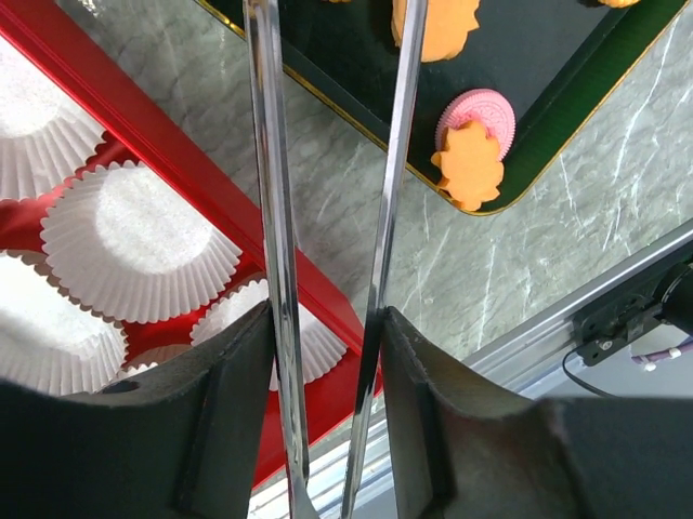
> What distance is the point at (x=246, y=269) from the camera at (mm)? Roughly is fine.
207 mm
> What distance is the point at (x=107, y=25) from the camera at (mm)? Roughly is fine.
159 mm
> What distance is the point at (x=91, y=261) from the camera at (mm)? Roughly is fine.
184 mm
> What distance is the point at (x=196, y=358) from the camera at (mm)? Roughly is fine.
94 mm
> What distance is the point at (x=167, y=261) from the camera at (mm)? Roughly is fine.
207 mm
